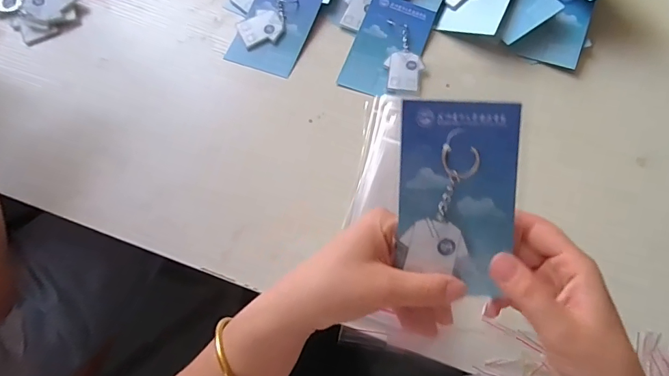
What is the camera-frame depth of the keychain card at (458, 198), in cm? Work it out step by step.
Opposite edges: (478, 101), (469, 295)
Physical size across the line of sight ≈ 13.0 cm
Size in the image = √((478 − 469)² + (295 − 101)²) = 194 px
Focal length ≈ 420 px
Distance = focal length × physical size ÷ size in the image = 420 × 13.0 ÷ 194 = 28.1 cm
